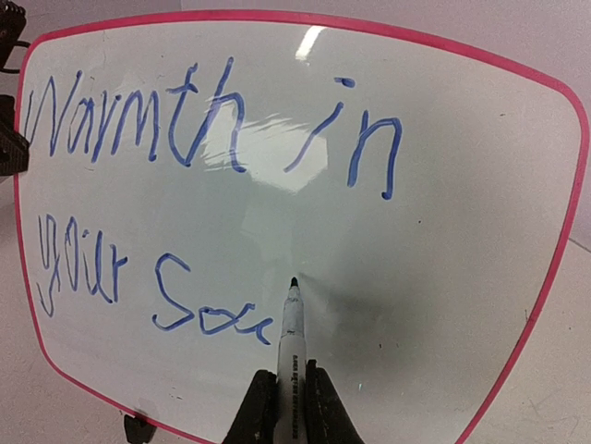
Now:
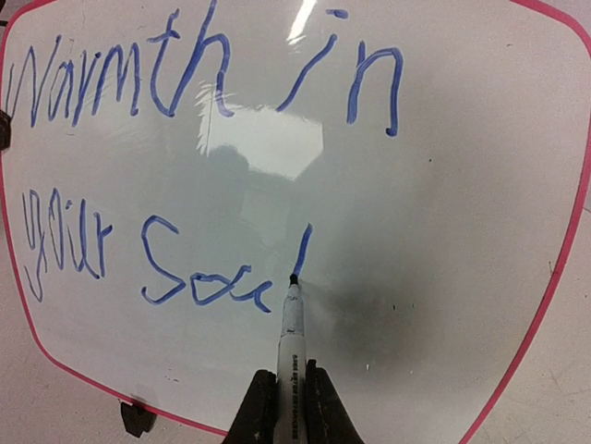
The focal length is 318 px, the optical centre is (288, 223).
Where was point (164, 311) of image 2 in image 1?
[173, 337]
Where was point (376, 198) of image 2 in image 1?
[369, 253]
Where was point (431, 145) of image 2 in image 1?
[422, 208]
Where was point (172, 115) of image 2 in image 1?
[188, 165]
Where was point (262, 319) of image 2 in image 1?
[263, 350]
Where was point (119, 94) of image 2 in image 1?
[138, 139]
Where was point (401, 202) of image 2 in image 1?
[391, 257]
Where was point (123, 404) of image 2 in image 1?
[126, 417]
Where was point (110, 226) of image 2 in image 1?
[125, 257]
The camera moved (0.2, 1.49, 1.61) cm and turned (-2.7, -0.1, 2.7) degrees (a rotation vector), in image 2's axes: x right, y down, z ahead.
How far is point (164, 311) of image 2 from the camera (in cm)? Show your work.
Match in image 1: (173, 337)
Lens distortion: too large to triangulate
Depth by eye ≈ 15.9 cm
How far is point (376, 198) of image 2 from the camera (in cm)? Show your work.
Match in image 1: (369, 253)
Lens distortion: small
With the camera's turn undone = (369, 253) rotated by (2.7, 0.1, -2.7) degrees = (370, 234)
Shift in y = 234 - 198 = 36 px
Pixels from centre = 234 - 223 = 11 px
Depth = (focal length * move down - pixels from centre * move ahead) / shift = (318 * 1.49 - 11 * 1.61) / 36 = (473.82 - 17.71) / 36 = 456.11 / 36 = 12.7 cm
